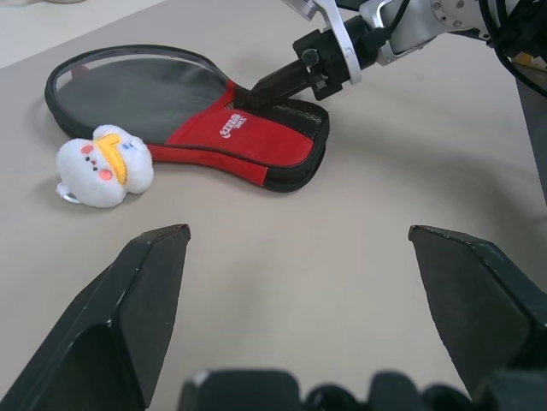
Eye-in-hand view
the surface at x=273, y=148 z-depth	295 millimetres
the surface at x=241, y=324 compared to the surface at x=451, y=249, nearer	the surface at x=451, y=249
camera-to-surface at x=502, y=30 distance	260 millimetres
distant one of the surface at x=501, y=284, the surface at x=197, y=154	the surface at x=197, y=154
the surface at x=474, y=304 z-depth	71 millimetres
